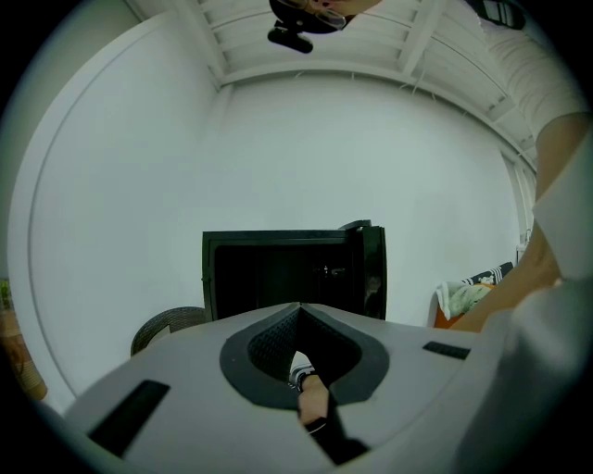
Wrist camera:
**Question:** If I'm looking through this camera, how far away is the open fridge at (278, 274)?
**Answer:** It's 0.580 meters away.

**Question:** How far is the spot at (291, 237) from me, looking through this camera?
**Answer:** 0.304 meters or so.

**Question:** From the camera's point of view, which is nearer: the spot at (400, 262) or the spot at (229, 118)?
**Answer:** That would be the spot at (400, 262).

